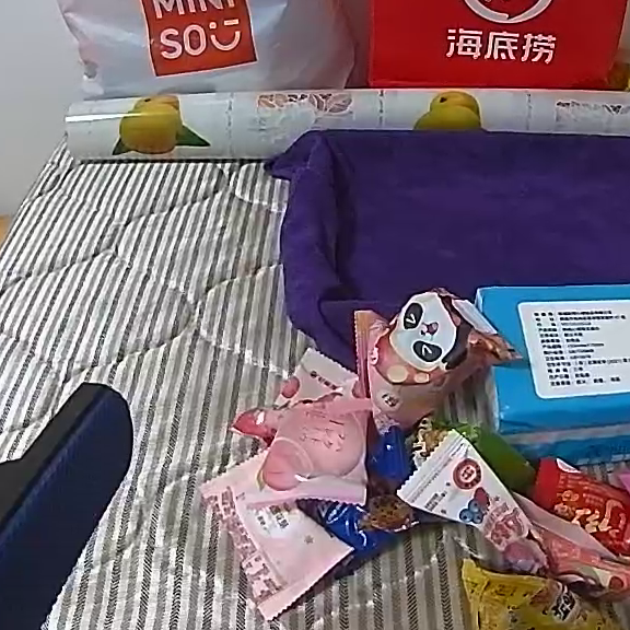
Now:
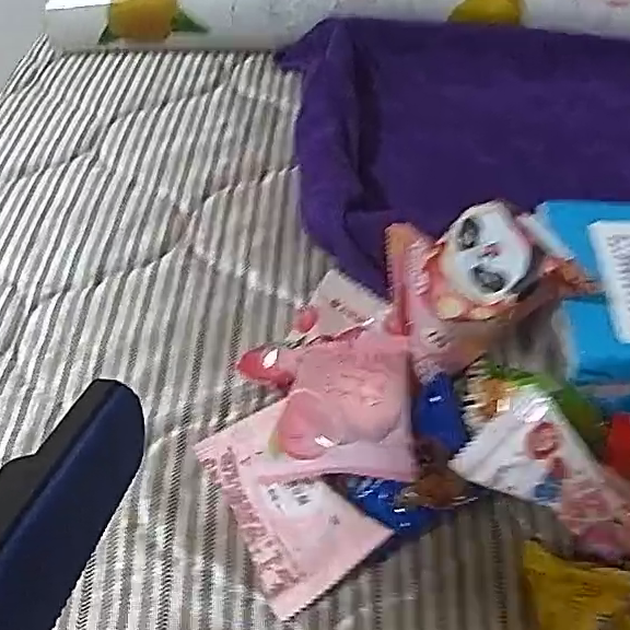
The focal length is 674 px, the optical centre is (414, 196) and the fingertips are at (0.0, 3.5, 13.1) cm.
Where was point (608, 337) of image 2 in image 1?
[530, 394]
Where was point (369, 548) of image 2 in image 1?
[335, 562]
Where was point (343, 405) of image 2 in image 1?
[313, 449]
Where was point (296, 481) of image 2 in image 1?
[277, 508]
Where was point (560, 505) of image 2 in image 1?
[484, 526]
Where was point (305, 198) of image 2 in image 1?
[289, 290]
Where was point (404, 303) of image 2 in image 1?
[365, 373]
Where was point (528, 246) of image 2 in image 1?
[457, 324]
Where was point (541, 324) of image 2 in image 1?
[479, 386]
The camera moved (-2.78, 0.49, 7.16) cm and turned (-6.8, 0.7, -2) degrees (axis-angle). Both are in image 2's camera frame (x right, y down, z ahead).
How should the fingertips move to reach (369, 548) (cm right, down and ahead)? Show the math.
Match in image 1: (335, 562)
Lens distortion: too large to triangulate
Depth by eye: about 21.5 cm
Right of the camera: about -1.6 cm
Down from the camera: about 12.5 cm
Offset = (right, down, depth) - fingertips = (-1.6, 12.5, 21.5) - (0.0, 3.5, 13.1) = (-1.6, 9.0, 8.4) cm
If I closed now, would that point be between the fingertips? no
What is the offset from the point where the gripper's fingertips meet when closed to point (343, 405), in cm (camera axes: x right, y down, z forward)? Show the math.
Match in image 1: (313, 449)
Lens distortion: too large to triangulate
Depth by eye: about 23.1 cm
Right of the camera: about -2.5 cm
Down from the camera: about 7.4 cm
Offset = (right, down, depth) - fingertips = (-2.5, 7.4, 23.1) - (0.0, 3.5, 13.1) = (-2.5, 3.9, 10.0) cm
If I closed now, would that point be between the fingertips? no
